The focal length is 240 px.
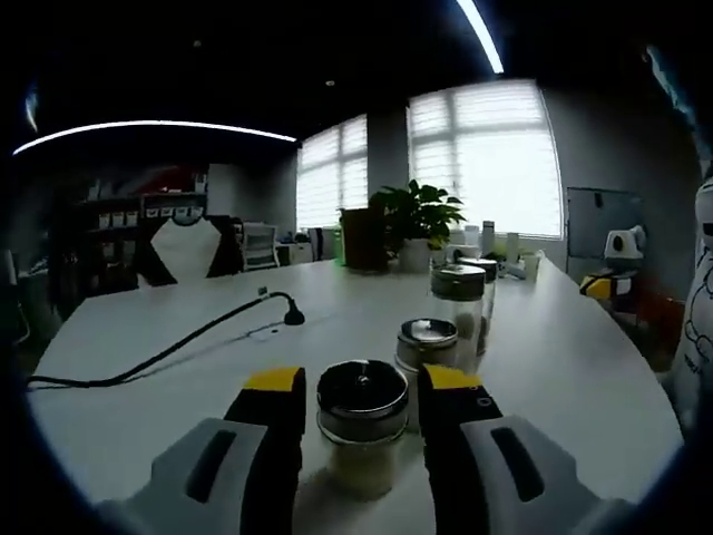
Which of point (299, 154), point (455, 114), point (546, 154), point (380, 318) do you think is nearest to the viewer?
point (380, 318)

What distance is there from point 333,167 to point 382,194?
296.4 centimetres

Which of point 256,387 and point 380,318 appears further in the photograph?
point 380,318

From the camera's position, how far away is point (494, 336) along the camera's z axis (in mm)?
323

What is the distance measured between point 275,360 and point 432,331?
0.686ft

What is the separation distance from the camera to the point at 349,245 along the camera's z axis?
104.8 cm

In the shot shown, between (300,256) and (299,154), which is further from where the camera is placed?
(299,154)

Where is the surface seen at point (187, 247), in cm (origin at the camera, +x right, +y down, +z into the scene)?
(-70.3, -6.6, 74.3)

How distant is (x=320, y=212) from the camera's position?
12.575 feet

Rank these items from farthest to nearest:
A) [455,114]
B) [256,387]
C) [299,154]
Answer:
[299,154], [455,114], [256,387]

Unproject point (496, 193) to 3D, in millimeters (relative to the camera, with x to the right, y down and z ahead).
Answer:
(1379, -741, 2082)

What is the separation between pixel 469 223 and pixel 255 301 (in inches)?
95.80

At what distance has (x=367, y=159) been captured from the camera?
305.5 cm

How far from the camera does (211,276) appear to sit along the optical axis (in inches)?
31.10

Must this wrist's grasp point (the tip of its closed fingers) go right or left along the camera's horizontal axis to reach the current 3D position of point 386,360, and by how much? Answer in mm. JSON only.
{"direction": "right", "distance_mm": 31}

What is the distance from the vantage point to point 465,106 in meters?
2.08

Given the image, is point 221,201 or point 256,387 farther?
point 221,201

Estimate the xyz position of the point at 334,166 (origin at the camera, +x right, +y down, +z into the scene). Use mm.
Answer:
(-467, -1580, 3538)

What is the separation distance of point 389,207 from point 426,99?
2.45m

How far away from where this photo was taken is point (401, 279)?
2.581ft

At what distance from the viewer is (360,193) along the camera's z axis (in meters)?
3.27

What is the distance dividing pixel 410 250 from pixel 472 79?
2.60 meters

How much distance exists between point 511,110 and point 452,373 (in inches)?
112.35

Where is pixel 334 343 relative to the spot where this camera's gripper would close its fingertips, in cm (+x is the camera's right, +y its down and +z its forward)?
(-3.9, 6.4, 20.1)

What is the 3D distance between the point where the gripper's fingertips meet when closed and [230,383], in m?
0.18

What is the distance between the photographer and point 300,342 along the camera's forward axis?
0.32 metres

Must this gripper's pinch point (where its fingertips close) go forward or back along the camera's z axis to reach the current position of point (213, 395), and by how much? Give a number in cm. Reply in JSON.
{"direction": "forward", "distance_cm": 5.3}
